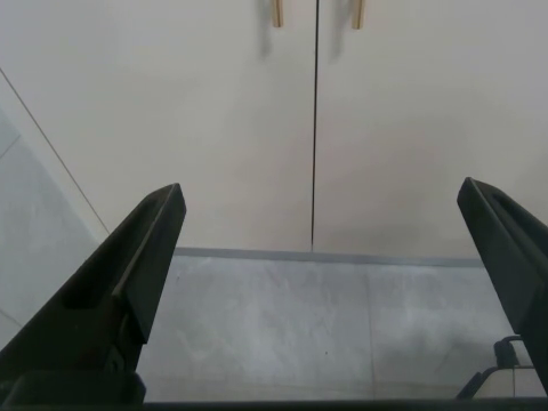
Q1. Tell me how far into the scene the point at (454, 288) sits, measured from the camera. Tell me briefly.
A1. 75.0 centimeters, roughly.

Q2. Where along the depth axis is the point at (240, 348), counting from the camera? Tell me briefly.
A2. I'd say 69.7 centimeters.

Q3. Estimate the distance that separates the point at (454, 288) and the point at (325, 362). Tell me briefly.
A3. I'd say 31.3 centimeters.

Q4. The point at (448, 65) — depth? Tell me briefly.
A4. Depth: 40.7 centimeters.

Q5. How far away from the viewer does the point at (336, 196) sit? Tell me briefly.
A5. Somewhere near 58.7 centimeters.

Q6. Could you work out the distance between the point at (478, 93) and the point at (14, 223)? Tell me briefly.
A6. 64.0 centimeters

Q7. what depth is the point at (325, 362) at
Tell me briefly.
A7. About 67.1 centimeters from the camera.

Q8. Distance of the point at (240, 348) relative to the point at (448, 65)? Tell me briefly.
A8. Just about 57.4 centimeters.

